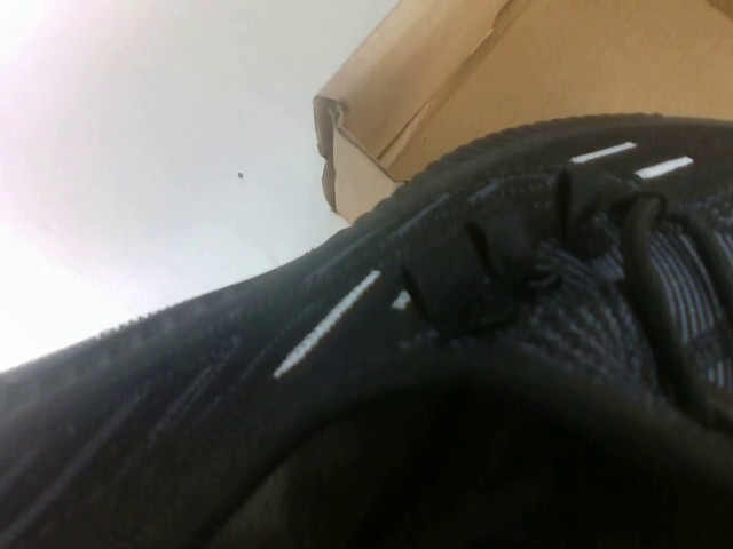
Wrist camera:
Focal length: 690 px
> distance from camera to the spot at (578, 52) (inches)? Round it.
14 in
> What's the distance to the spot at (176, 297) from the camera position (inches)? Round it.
13 in
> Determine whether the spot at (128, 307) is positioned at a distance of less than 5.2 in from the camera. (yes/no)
no
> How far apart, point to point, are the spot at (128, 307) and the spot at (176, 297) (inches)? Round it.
1 in
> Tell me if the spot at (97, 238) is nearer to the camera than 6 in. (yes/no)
no
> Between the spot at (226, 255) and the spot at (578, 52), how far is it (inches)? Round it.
8 in
